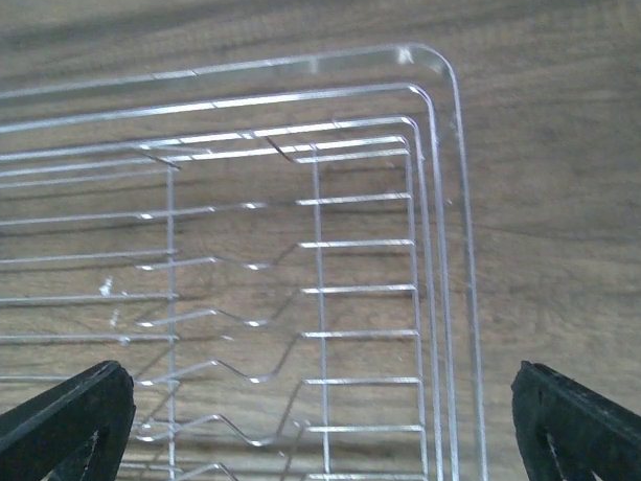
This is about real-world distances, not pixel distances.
The distance of point x=55, y=95 from point x=345, y=143 is about 26 centimeters.
The distance of point x=239, y=145 from point x=30, y=460 is about 28 centimeters.
Checking point x=345, y=143 against point x=30, y=460, the farther from the camera turns out to be point x=345, y=143.
Of point x=625, y=129 and point x=55, y=95, the more distant from the viewpoint is point x=55, y=95.
Relative to the camera, point x=239, y=145 sits at a depth of 32 centimeters.
The camera sees point x=477, y=95 at a depth of 30 centimeters.
The estimated depth of point x=190, y=330 from the camera is 31 centimeters.
